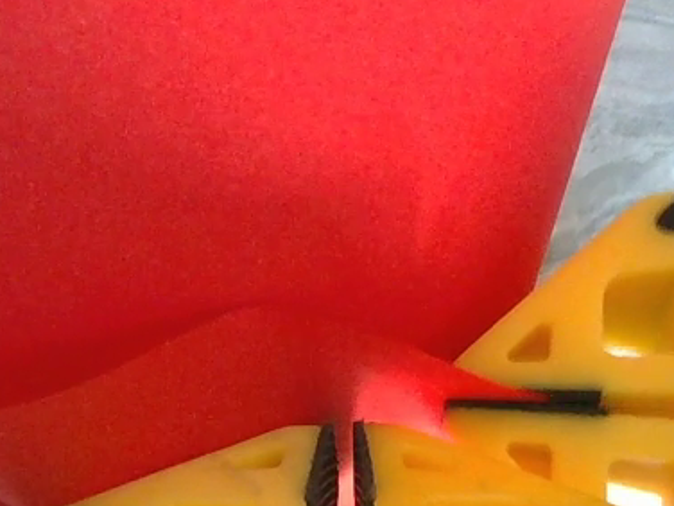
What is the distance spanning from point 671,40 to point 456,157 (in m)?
0.05

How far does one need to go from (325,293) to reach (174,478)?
26 millimetres

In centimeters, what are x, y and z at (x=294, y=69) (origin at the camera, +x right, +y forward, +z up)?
(-0.4, 7.1, 1.9)

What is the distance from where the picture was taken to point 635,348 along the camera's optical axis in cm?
9.5

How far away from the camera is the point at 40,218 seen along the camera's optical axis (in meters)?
0.06

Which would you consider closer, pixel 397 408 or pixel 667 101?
pixel 397 408

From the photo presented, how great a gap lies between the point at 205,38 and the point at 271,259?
2.6 centimetres

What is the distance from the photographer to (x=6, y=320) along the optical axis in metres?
0.06

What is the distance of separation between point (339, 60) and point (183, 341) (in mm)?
34

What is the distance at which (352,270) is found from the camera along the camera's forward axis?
0.09 metres

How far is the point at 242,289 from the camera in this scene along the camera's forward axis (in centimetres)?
7.8

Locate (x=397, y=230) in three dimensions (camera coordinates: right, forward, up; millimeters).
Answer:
(8, 89, 3)

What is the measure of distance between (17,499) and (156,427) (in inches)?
0.58

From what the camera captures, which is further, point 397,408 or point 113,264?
point 397,408

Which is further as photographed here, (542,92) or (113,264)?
(542,92)

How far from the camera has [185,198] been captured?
2.72 inches

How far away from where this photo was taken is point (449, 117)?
0.09 m

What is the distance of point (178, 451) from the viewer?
0.08 metres

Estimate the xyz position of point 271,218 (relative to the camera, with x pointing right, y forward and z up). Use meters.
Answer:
(-0.007, 0.077, 0.004)

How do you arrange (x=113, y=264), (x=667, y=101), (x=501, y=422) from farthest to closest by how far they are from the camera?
(x=667, y=101)
(x=501, y=422)
(x=113, y=264)

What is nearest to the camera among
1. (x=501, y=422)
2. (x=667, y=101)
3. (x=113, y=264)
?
(x=113, y=264)

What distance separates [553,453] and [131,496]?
48mm

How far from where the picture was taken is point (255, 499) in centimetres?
7.1
